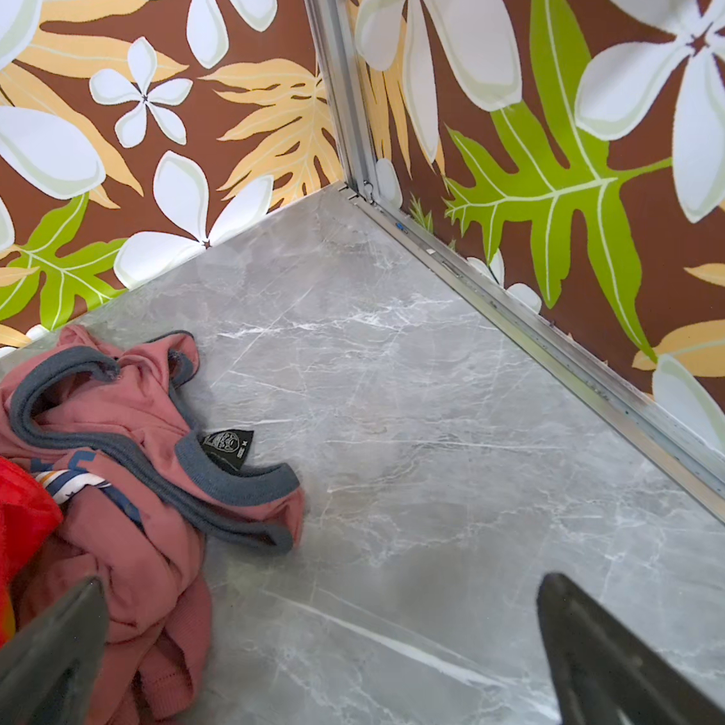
Do I correct left or right to get aligned with the dusty rose garment at [86, 410]? Answer in a sentence.
To reach the dusty rose garment at [86, 410], the hand has to go left.
